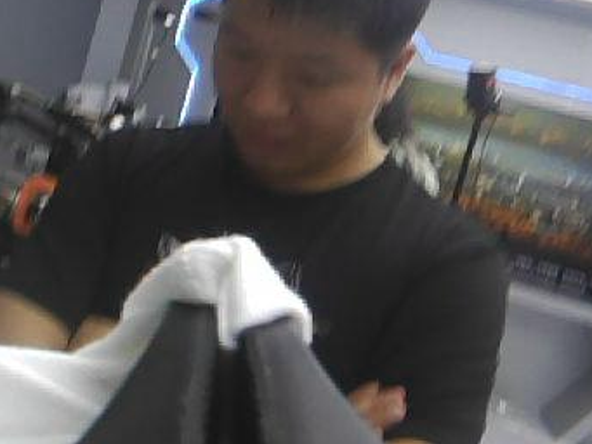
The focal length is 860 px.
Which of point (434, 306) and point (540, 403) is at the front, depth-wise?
point (434, 306)
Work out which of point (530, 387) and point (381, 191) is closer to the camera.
point (381, 191)
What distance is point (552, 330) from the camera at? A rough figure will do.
roughly 16 feet
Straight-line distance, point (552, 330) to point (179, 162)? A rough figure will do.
roughly 14 feet
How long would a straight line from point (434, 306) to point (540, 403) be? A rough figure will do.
roughly 14 feet
